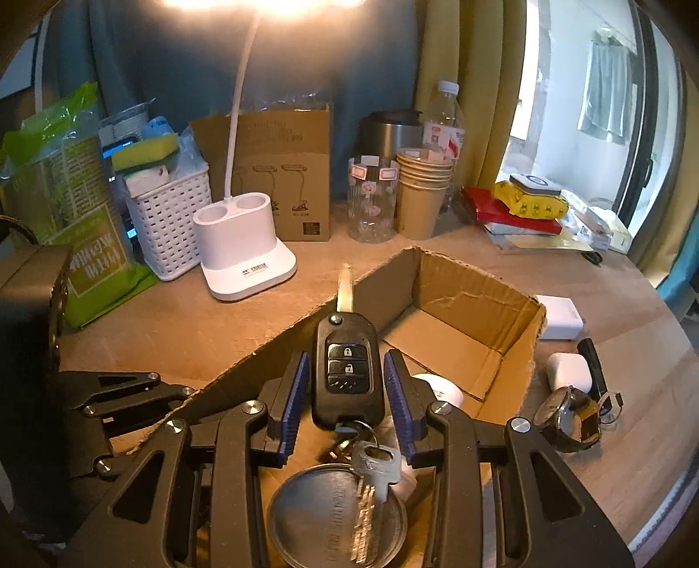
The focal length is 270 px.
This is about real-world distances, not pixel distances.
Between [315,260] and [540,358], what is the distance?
27.1 centimetres

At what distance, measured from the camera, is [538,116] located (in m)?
1.411

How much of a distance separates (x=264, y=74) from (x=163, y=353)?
0.366 m

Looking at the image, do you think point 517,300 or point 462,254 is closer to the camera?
point 517,300

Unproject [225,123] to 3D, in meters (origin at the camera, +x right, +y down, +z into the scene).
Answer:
(-0.128, -0.173, 0.229)

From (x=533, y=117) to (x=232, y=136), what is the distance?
232.9 cm

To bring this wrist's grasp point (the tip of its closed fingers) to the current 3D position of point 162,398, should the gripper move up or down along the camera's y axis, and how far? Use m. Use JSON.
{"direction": "down", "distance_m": 0.024}

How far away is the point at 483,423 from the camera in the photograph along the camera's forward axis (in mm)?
73

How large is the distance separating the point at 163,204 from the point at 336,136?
0.257 m

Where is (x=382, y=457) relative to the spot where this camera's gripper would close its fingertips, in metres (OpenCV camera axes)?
(0.014, 0.037, -0.031)

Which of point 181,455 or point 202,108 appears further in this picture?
point 202,108

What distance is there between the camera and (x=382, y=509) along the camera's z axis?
0.264ft

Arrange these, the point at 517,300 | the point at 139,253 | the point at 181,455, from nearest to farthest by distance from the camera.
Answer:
the point at 181,455
the point at 517,300
the point at 139,253

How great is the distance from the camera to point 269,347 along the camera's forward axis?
0.461 ft

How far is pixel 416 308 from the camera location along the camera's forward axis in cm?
25.0

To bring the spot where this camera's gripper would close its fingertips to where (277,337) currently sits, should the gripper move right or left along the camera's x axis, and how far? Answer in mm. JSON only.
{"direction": "left", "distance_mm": 38}

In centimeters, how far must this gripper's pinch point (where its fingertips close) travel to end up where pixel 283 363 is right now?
4.6

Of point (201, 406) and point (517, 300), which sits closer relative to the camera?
point (201, 406)

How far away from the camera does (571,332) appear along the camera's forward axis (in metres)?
0.206

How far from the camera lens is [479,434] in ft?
0.225

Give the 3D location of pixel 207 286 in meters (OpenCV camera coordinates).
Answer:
(-0.155, 0.000, 0.275)

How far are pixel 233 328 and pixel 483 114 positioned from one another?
0.473m

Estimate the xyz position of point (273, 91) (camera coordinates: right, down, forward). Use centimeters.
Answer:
(-10.0, -26.7, 29.2)

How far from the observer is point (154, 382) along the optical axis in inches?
4.86

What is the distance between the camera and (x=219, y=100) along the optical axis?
0.304m

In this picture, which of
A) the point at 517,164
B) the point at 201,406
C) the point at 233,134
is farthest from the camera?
the point at 517,164

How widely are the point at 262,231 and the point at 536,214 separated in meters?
0.410
